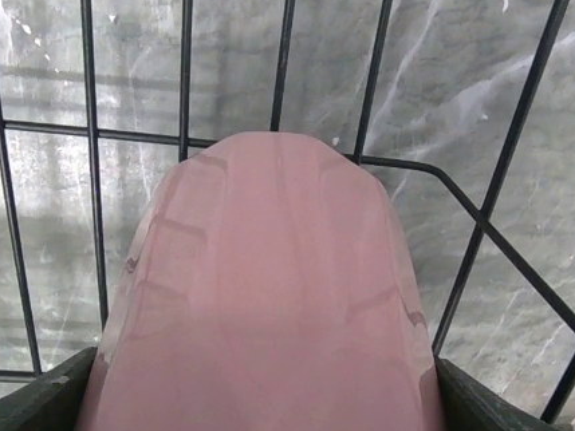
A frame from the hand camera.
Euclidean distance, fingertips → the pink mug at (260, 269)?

42 mm

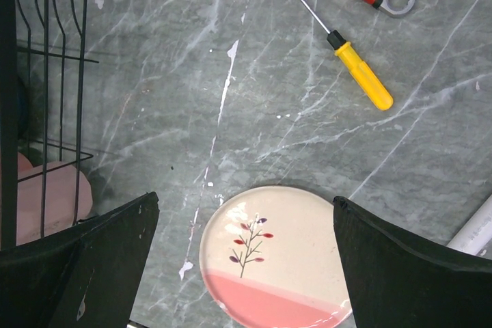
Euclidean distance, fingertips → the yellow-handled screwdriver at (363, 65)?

226 mm

